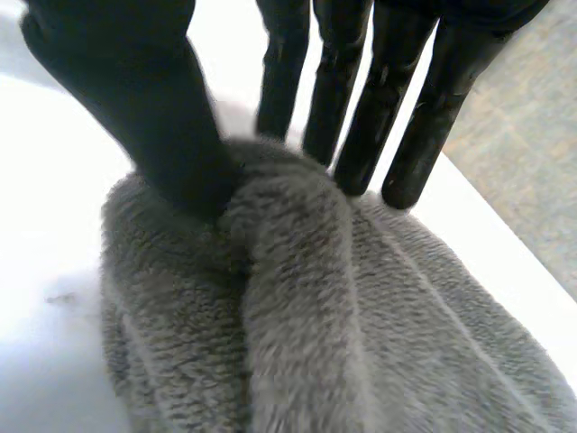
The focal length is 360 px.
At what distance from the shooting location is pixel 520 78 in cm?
69.3

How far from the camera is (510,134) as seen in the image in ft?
2.251

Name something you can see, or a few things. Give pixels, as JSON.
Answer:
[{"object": "towel", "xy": [298, 334]}]

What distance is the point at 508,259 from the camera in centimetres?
52.3

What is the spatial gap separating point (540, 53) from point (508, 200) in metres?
0.290

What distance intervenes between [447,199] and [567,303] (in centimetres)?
22.9

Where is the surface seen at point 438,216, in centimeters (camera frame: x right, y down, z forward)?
(21.5, 0.4, 49.6)

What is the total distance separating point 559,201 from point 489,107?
0.247m

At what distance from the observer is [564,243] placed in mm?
577

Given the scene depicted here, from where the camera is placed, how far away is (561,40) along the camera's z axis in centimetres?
64.9

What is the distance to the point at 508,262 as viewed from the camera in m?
0.514

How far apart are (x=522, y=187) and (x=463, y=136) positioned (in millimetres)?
176

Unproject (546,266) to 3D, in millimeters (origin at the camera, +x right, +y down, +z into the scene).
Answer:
(437, 89, 588)

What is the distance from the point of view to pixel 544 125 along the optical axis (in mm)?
639

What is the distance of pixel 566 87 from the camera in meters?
0.624
